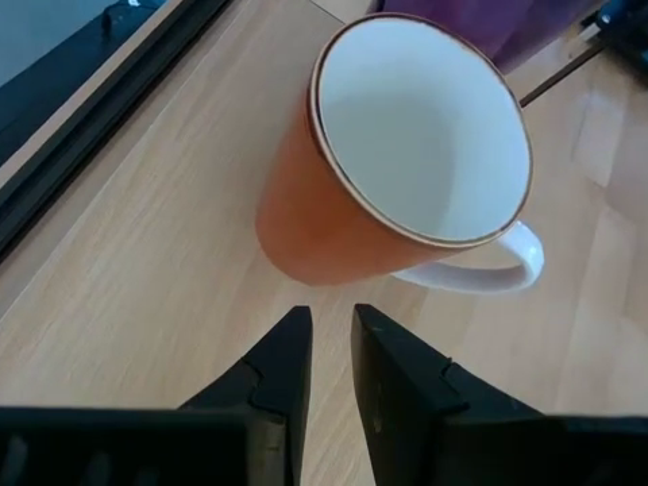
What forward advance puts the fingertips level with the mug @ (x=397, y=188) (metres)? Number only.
0.052
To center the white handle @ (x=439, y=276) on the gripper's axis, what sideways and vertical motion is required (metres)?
right: 0.067, then down: 0.037
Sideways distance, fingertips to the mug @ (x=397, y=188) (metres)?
right: 0.026
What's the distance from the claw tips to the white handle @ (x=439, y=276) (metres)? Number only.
0.138
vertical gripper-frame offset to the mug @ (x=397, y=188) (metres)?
up: 0.023
